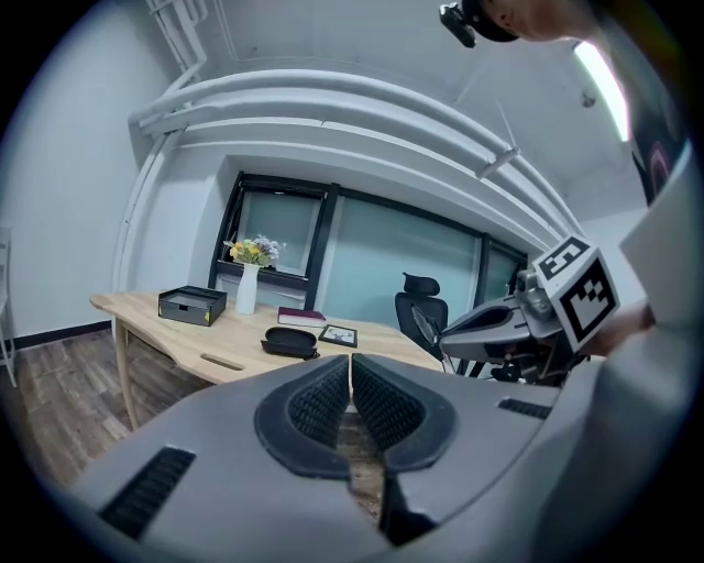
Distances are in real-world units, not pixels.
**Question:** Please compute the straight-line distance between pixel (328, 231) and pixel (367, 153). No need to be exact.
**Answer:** 70 cm

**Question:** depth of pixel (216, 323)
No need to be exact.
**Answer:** 50 cm

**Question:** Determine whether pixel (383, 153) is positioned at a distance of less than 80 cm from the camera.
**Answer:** nope

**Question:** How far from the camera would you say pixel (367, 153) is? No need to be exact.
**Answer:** 110 cm

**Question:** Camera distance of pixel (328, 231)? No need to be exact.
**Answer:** 134 cm

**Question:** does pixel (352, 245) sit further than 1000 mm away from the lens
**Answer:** yep

